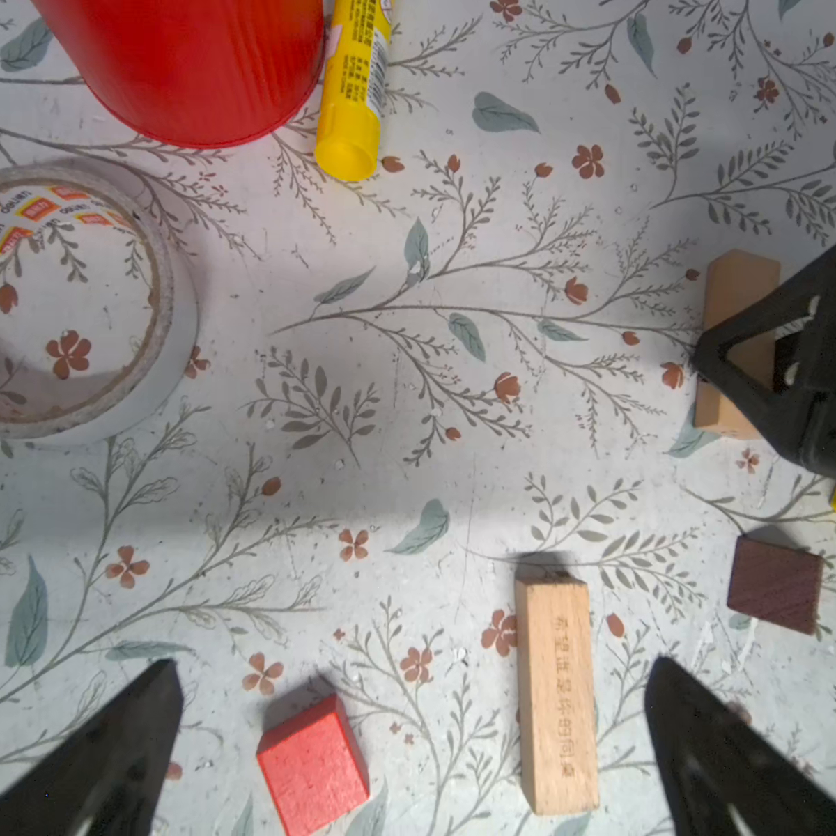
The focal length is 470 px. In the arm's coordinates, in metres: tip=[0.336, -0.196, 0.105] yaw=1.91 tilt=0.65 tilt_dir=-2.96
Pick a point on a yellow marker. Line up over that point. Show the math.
Yellow marker: pixel (358, 36)
Going straight down, the gripper lands at: (379, 601)
Gap right in the image ~ -0.013 m
Gap up in the image ~ 0.205 m
Image right, in the arm's axes = (cos(yaw), sin(yaw)) = (cos(1.91), sin(1.91)) = (-0.333, 0.943)
Image up, in the arm's axes = (-sin(yaw), cos(yaw)) = (-0.943, -0.333)
Move = gap right * image right + gap up * image up = -0.013 * (-0.333, 0.943) + 0.205 * (-0.943, -0.333) = (-0.189, -0.081) m
Goal = tip + move = (0.336, -0.196) + (-0.189, -0.081) = (0.147, -0.277) m
Length of the move = sqrt((-0.189)**2 + (-0.081)**2) = 0.206 m
Lined up before the move (within 0.02 m)? 0.206 >= 0.02, so no
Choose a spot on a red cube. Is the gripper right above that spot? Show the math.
Red cube: pixel (311, 761)
Going straight down, the gripper lands at: (379, 601)
Gap right in the image ~ -0.024 m
Gap up in the image ~ -0.047 m
Image right, in the arm's axes = (cos(yaw), sin(yaw)) = (cos(1.91), sin(1.91)) = (-0.333, 0.943)
Image up, in the arm's axes = (-sin(yaw), cos(yaw)) = (-0.943, -0.333)
Move = gap right * image right + gap up * image up = -0.024 * (-0.333, 0.943) + (-0.047) * (-0.943, -0.333) = (0.052, -0.007) m
Goal = tip + move = (0.336, -0.196) + (0.052, -0.007) = (0.388, -0.203) m
Length of the move = sqrt(0.052**2 + (-0.007)**2) = 0.052 m
Lined up (within 0.02 m)? 0.052 >= 0.02, so no
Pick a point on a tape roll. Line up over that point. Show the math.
Tape roll: pixel (42, 303)
Going straight down, the gripper lands at: (379, 601)
Gap right in the image ~ -0.132 m
Gap up in the image ~ 0.107 m
Image right, in the arm's axes = (cos(yaw), sin(yaw)) = (cos(1.91), sin(1.91)) = (-0.333, 0.943)
Image up, in the arm's axes = (-sin(yaw), cos(yaw)) = (-0.943, -0.333)
Move = gap right * image right + gap up * image up = -0.132 * (-0.333, 0.943) + 0.107 * (-0.943, -0.333) = (-0.057, -0.160) m
Goal = tip + move = (0.336, -0.196) + (-0.057, -0.160) = (0.279, -0.356) m
Length of the move = sqrt((-0.057)**2 + (-0.160)**2) = 0.170 m
Lined up before the move (within 0.02 m)? 0.170 >= 0.02, so no
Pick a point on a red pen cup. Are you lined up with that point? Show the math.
Red pen cup: pixel (205, 71)
Going straight down, the gripper lands at: (379, 601)
Gap right in the image ~ -0.066 m
Gap up in the image ~ 0.176 m
Image right, in the arm's axes = (cos(yaw), sin(yaw)) = (cos(1.91), sin(1.91)) = (-0.333, 0.943)
Image up, in the arm's axes = (-sin(yaw), cos(yaw)) = (-0.943, -0.333)
Move = gap right * image right + gap up * image up = -0.066 * (-0.333, 0.943) + 0.176 * (-0.943, -0.333) = (-0.144, -0.121) m
Goal = tip + move = (0.336, -0.196) + (-0.144, -0.121) = (0.192, -0.317) m
Length of the move = sqrt((-0.144)**2 + (-0.121)**2) = 0.188 m
Lined up (within 0.02 m)? 0.188 >= 0.02, so no
